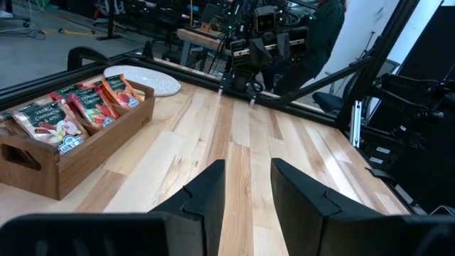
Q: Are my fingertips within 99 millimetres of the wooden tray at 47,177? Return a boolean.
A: False
